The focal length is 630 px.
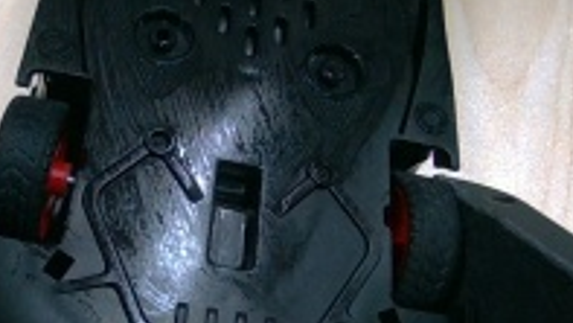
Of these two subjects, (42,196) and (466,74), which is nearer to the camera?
(42,196)

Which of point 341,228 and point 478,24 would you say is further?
point 478,24

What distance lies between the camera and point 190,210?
0.08 meters

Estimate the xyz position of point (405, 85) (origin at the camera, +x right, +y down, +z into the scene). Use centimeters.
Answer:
(1.6, -1.1, 9.4)

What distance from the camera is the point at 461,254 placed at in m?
0.08

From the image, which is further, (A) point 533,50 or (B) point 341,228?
(A) point 533,50

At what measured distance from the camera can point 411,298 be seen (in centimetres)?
8.2

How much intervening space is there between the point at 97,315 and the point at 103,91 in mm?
29

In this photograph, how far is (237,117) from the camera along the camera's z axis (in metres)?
0.08

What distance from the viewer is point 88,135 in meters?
0.08

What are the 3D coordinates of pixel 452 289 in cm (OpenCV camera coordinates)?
(2.0, 1.6, 8.3)

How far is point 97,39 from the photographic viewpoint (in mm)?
83

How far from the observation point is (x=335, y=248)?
80 mm

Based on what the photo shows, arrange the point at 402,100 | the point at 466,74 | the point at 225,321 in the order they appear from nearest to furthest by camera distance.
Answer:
the point at 225,321
the point at 402,100
the point at 466,74

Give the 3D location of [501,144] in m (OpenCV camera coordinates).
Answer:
(0.042, -0.003, 0.137)

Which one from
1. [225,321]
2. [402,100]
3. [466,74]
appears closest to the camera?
[225,321]

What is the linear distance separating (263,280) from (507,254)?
0.03 metres

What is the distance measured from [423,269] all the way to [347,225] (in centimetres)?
1.0

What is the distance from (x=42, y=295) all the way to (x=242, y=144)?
1.24 inches

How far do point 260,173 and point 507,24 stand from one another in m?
0.10

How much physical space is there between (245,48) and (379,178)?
25 mm

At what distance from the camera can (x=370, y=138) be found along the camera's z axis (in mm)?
88

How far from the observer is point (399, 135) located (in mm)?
90
